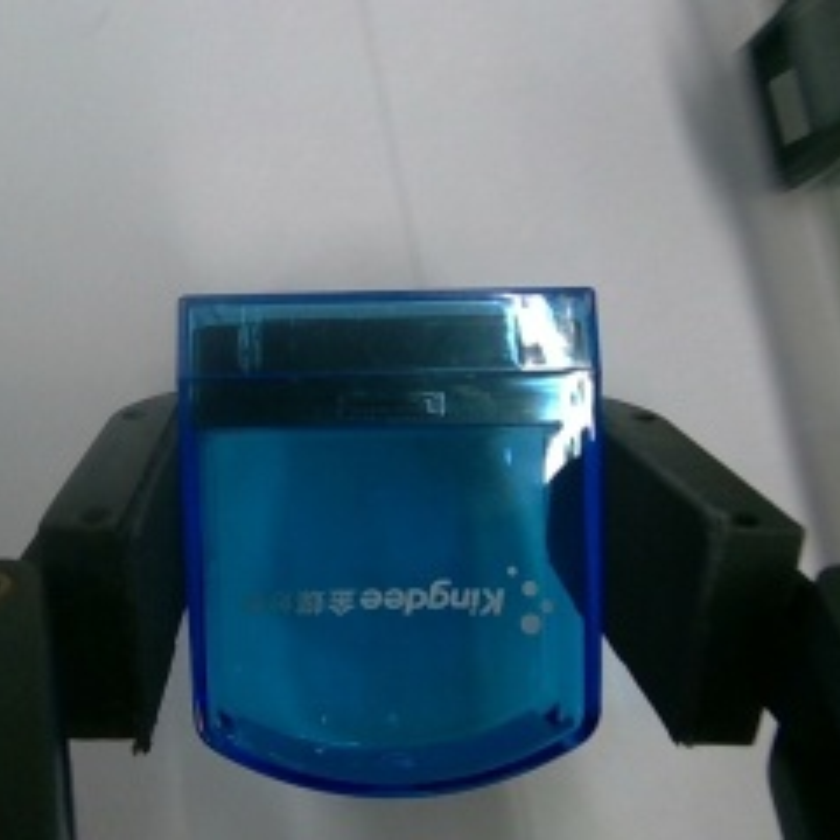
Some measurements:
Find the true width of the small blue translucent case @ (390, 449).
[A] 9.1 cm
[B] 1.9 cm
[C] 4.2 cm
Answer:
[C] 4.2 cm
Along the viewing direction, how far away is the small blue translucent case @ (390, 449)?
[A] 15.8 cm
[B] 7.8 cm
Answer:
[B] 7.8 cm
